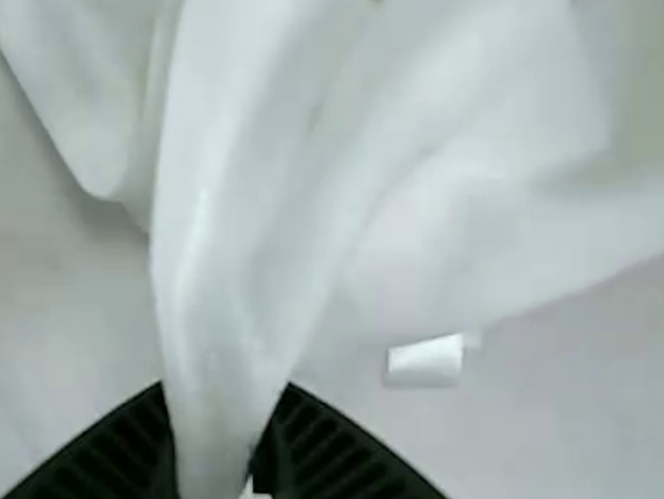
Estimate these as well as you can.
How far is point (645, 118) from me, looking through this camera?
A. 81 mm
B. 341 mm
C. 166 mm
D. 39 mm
C
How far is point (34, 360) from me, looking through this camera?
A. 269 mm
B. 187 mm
B
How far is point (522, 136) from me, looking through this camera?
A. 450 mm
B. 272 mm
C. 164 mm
C
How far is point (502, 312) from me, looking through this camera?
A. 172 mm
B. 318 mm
A
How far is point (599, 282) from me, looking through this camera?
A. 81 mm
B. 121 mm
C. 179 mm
C
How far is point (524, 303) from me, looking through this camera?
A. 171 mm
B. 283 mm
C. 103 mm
A
